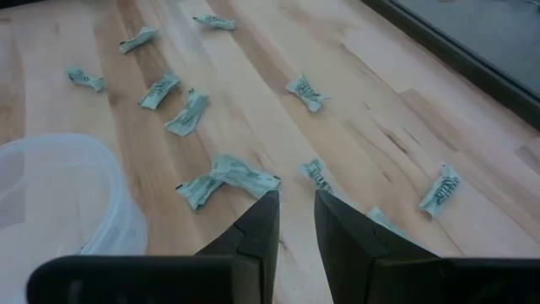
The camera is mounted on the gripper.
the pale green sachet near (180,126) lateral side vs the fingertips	left
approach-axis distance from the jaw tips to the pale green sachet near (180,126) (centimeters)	18.6
